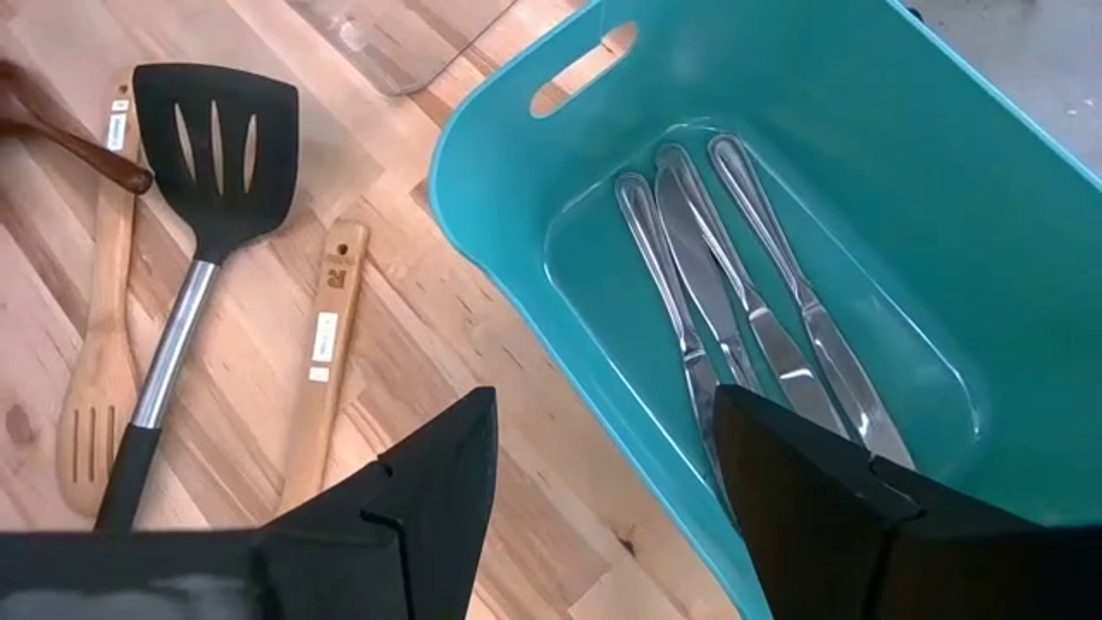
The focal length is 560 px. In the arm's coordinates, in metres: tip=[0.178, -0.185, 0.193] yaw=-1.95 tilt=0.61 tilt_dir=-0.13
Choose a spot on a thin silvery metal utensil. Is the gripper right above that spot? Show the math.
Thin silvery metal utensil: pixel (858, 398)
Spot straight below the gripper: (642, 427)
Error right in the picture: about 0.113 m
Error up in the picture: about 0.015 m
Picture right, in the arm's axes = (cos(yaw), sin(yaw)) = (cos(-1.95), sin(-1.95)) = (-0.370, -0.929)
Picture up, in the arm's axes = (-sin(yaw), cos(yaw)) = (0.929, -0.370)
Move = error right * picture right + error up * picture up = 0.113 * (-0.370, -0.929) + 0.015 * (0.929, -0.370) = (-0.028, -0.111) m
Goal = tip + move = (0.178, -0.185) + (-0.028, -0.111) = (0.150, -0.296) m
Length of the move = sqrt((-0.028)^2 + (-0.111)^2) = 0.114 m
Lined up (within 0.02 m)? 0.114 >= 0.02, so no
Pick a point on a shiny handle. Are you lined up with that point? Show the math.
Shiny handle: pixel (159, 384)
Spot straight below the gripper: (642, 427)
Error right in the picture: about -0.293 m
Error up in the picture: about 0.024 m
Picture right, in the arm's axes = (cos(yaw), sin(yaw)) = (cos(-1.95), sin(-1.95)) = (-0.370, -0.929)
Picture up, in the arm's axes = (-sin(yaw), cos(yaw)) = (0.929, -0.370)
Move = error right * picture right + error up * picture up = -0.293 * (-0.370, -0.929) + 0.024 * (0.929, -0.370) = (0.131, 0.263) m
Goal = tip + move = (0.178, -0.185) + (0.131, 0.263) = (0.309, 0.078) m
Length of the move = sqrt(0.131^2 + 0.263^2) = 0.294 m
Lined up (within 0.02 m)? 0.294 >= 0.02, so no
